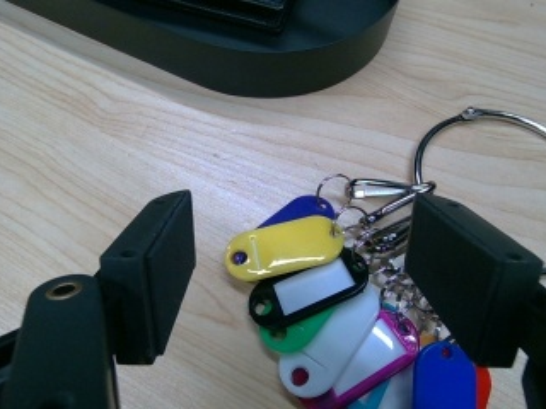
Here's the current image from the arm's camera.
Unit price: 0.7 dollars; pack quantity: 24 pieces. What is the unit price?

The unit price is 0.7 dollars.

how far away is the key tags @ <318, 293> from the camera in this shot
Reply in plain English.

About 13.6cm.

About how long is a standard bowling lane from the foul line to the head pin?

It is about 18 metres, or 60 feet, long.

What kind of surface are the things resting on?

A light wood-grain tabletop.

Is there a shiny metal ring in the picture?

Yes, there is a shiny metal ring on the right side.

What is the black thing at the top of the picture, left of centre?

A black base with a rounded edge.

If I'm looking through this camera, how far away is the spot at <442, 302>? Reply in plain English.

8.6cm, roughly.

